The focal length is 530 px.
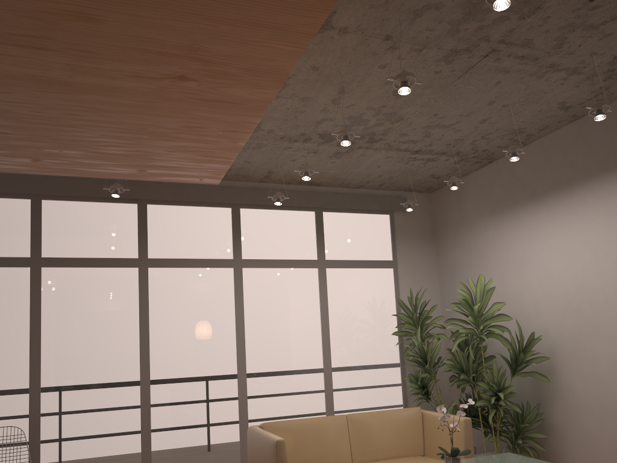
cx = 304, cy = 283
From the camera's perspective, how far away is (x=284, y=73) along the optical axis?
7.30ft

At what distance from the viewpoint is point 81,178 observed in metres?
5.53

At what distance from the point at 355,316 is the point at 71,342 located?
314cm

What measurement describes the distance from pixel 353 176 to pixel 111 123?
388 cm

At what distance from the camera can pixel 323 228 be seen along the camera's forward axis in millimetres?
6407

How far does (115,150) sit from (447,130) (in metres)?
3.16

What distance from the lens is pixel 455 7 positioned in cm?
310

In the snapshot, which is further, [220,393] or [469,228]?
[469,228]

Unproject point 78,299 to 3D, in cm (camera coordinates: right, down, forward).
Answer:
(-228, 16, 536)

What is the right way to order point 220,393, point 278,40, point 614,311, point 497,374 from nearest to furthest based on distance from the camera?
point 278,40
point 614,311
point 497,374
point 220,393

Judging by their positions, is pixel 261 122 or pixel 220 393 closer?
pixel 261 122

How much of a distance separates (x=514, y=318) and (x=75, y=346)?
4512 millimetres

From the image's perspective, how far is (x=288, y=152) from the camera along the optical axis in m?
5.27

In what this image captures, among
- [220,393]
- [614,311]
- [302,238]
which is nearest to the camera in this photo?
[614,311]

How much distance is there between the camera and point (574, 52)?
3.66 m

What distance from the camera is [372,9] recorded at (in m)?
3.08

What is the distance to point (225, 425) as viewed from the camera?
5.71 metres

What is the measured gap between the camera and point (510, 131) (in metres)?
5.02

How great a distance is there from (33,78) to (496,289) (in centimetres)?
499

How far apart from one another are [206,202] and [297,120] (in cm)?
181

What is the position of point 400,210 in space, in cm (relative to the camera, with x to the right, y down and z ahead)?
(122, -93, 676)

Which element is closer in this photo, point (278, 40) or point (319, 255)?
point (278, 40)

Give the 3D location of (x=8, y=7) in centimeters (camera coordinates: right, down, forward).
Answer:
(-96, -89, 172)
